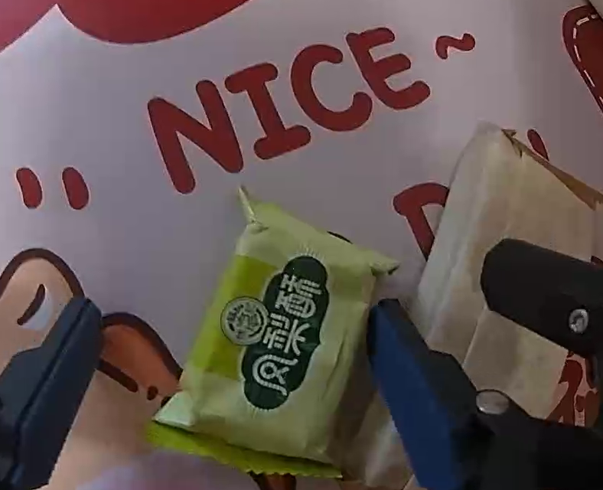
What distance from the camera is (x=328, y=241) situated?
117mm

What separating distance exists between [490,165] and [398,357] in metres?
0.07

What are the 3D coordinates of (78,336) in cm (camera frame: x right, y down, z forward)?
(-4.9, 2.2, 9.5)

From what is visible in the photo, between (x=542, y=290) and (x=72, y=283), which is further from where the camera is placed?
(x=72, y=283)

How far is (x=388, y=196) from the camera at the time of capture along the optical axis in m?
0.14

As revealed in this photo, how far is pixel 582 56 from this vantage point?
6.86 inches

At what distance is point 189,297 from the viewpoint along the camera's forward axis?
12.4cm

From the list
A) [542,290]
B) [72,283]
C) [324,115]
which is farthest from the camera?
[324,115]

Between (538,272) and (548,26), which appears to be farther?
(548,26)

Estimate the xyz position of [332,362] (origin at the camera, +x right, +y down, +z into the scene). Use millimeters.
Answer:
(8, 28, 112)

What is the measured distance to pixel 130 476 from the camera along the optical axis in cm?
11.2

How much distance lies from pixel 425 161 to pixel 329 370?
0.241ft

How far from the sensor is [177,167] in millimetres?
130

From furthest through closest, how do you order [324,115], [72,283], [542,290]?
[324,115] > [72,283] > [542,290]

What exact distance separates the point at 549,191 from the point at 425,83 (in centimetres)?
5.6

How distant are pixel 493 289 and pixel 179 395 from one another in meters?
0.08

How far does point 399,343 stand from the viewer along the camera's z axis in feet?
0.34

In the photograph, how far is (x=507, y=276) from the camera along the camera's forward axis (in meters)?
0.11

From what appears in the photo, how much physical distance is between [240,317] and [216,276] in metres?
0.02

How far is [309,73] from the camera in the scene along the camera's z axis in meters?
0.14

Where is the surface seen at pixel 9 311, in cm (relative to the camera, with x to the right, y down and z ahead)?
(-8.1, 2.1, 11.3)

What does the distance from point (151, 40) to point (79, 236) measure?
6.8 centimetres

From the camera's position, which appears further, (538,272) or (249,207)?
(249,207)
